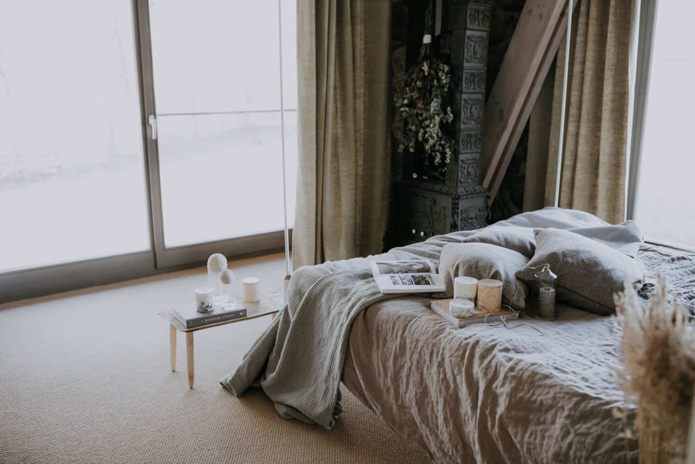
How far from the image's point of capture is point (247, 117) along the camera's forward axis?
4211mm

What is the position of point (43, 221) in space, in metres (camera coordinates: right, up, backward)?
(-1.78, 0.06, -3.62)

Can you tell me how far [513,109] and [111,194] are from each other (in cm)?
250

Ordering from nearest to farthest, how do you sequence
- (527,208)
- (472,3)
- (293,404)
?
(293,404)
(472,3)
(527,208)

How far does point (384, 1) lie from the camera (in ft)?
13.3

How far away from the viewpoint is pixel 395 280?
2.16 meters

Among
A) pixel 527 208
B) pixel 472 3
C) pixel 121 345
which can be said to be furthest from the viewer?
pixel 527 208

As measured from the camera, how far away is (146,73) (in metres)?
3.69

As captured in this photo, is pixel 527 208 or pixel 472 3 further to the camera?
pixel 527 208

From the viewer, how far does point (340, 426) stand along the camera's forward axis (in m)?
2.27

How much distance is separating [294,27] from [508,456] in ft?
10.9

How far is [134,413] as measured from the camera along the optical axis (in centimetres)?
235

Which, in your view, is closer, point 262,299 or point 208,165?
point 262,299

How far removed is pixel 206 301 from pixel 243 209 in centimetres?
193

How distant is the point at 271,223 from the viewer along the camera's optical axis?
4457 millimetres

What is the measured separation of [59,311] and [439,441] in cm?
240

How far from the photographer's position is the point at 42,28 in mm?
3410

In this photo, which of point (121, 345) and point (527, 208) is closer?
point (121, 345)

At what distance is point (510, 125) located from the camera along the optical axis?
3773mm

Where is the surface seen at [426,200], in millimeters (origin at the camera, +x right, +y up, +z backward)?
(507, 202, -3959)

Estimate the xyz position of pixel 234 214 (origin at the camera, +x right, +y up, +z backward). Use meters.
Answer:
(-0.78, 0.12, -4.31)

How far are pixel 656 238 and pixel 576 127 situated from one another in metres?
0.82

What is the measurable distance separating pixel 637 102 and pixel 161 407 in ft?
10.2
